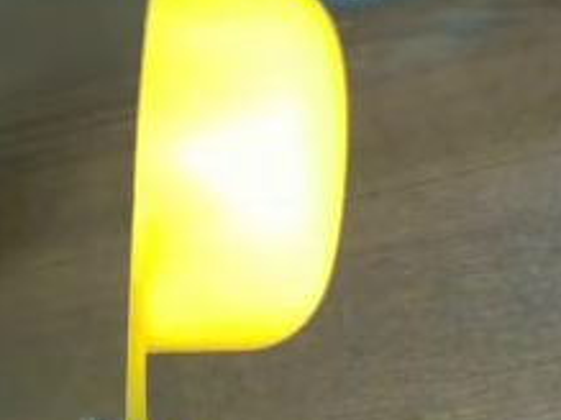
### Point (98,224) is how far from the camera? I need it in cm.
41.4

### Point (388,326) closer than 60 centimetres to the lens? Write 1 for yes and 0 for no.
1

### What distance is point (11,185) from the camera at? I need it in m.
0.431

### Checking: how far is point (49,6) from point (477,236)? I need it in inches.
10.9

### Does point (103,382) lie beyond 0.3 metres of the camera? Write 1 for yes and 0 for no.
1

